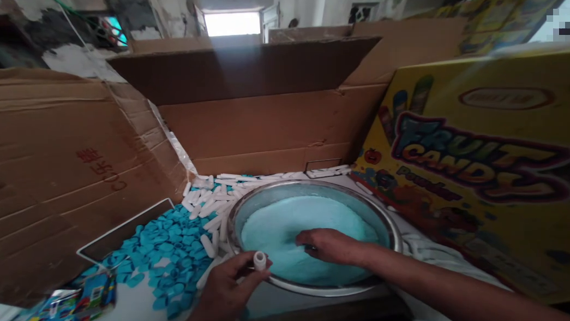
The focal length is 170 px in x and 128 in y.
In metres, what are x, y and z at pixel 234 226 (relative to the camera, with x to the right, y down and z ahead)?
(-0.120, 0.209, 0.373)

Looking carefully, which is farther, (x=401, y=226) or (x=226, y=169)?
(x=226, y=169)

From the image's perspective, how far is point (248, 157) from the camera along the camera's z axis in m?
0.65

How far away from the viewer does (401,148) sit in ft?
1.73

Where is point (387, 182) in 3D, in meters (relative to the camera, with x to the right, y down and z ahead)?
(0.310, 0.093, 0.586)

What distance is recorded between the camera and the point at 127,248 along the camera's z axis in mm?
356

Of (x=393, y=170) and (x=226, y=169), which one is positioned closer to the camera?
(x=393, y=170)

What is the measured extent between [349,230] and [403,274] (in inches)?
7.54

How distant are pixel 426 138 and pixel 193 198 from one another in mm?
677

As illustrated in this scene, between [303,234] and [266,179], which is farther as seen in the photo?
[266,179]

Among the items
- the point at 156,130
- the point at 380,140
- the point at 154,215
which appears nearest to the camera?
the point at 154,215

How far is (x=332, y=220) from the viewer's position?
1.505 ft

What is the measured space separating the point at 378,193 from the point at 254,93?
1.61 meters

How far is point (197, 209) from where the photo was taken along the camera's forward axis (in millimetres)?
482

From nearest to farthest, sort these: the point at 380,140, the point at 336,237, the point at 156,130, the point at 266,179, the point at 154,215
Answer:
the point at 336,237
the point at 154,215
the point at 156,130
the point at 380,140
the point at 266,179

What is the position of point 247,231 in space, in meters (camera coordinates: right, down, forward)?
(-0.097, 0.243, 0.409)

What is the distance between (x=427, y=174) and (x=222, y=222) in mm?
546

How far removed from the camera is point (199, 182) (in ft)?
1.95

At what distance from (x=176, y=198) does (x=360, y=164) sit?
0.67 meters

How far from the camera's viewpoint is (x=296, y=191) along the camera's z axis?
22.74 inches

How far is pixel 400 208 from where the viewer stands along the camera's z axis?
1.843 ft

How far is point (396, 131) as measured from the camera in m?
0.54

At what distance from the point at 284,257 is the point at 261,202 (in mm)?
213
